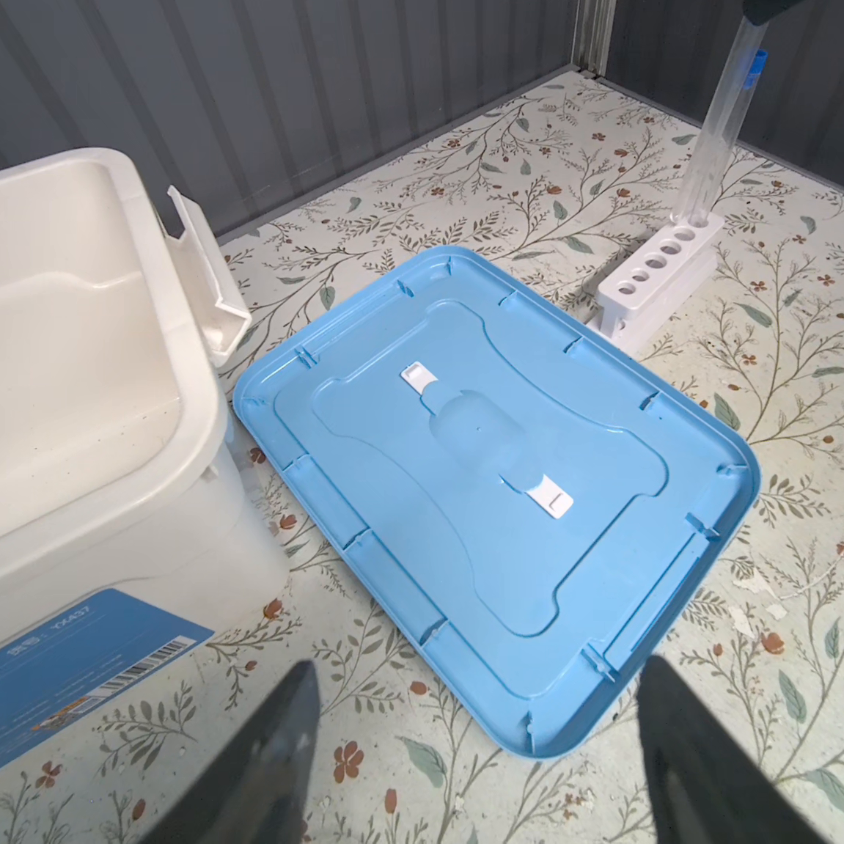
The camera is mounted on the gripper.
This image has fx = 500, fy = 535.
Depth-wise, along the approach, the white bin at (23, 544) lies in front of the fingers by 0.057 m.
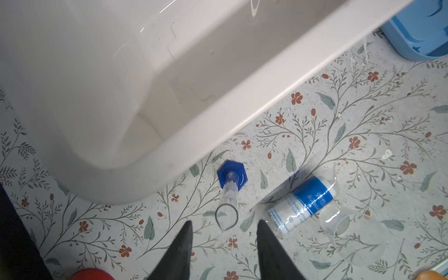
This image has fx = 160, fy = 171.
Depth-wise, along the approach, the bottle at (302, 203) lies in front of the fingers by 0.076 m.
